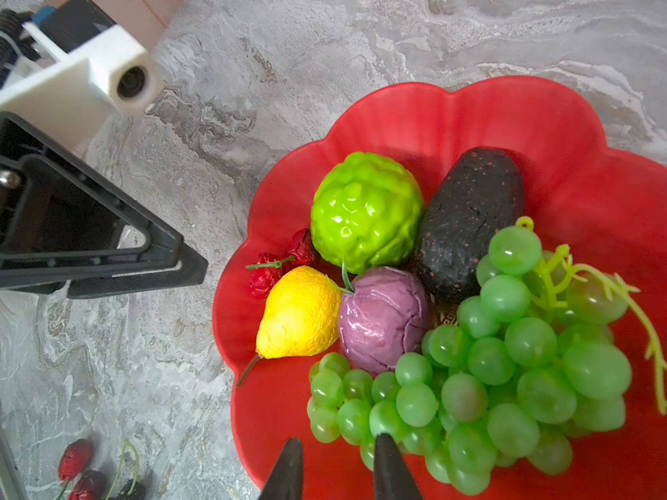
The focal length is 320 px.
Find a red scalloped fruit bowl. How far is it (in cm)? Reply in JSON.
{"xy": [608, 201], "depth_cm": 15.8}
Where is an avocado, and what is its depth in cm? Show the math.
Location: (476, 201)
Opposite edges: (429, 291), (506, 153)
Apparent size = √((506 - 429)² + (291 - 153)²) = 158 px
Real size ≈ 8.4 cm
Distance = focal length × real size / apparent size = 320 × 8.4 / 158 = 17.0 cm
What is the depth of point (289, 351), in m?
0.20
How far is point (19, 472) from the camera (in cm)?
32.5
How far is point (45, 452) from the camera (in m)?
0.32
